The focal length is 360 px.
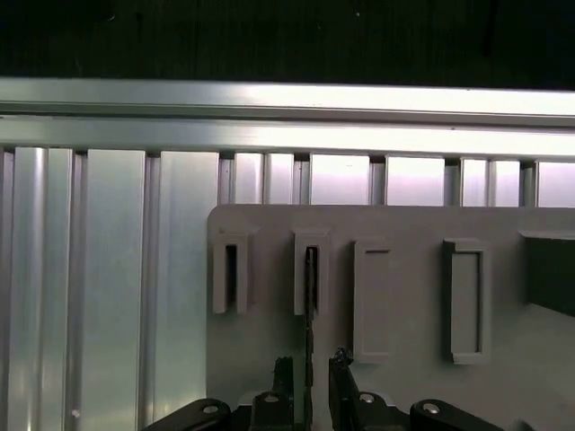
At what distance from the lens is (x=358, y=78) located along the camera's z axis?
1.000 metres

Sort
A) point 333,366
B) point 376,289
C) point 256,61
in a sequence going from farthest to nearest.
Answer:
point 256,61 > point 376,289 > point 333,366

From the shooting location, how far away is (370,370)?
180 mm

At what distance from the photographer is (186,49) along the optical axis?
100.0cm

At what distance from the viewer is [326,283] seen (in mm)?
158

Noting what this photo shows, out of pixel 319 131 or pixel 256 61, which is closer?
pixel 319 131

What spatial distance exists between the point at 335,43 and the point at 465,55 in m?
0.373

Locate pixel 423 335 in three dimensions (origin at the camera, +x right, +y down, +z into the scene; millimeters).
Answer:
(70, 58, 180)

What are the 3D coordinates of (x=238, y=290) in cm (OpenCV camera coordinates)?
(-2.1, 3.1, 15.9)

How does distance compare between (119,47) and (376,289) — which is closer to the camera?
(376,289)

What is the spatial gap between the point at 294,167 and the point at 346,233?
0.044 m

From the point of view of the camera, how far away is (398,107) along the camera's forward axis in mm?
184

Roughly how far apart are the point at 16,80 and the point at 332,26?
979mm

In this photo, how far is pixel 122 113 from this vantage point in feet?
0.621

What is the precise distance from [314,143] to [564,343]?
6.45 inches

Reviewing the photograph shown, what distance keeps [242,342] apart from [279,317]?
2.3 centimetres

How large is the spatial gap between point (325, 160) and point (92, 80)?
130mm

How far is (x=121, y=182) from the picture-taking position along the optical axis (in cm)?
18.7

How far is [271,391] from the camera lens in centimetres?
12.4

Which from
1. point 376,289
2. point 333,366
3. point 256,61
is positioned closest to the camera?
point 333,366

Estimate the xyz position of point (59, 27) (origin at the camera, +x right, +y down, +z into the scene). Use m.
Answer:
(-0.646, -0.551, 1.004)

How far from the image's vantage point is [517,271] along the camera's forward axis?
0.179m
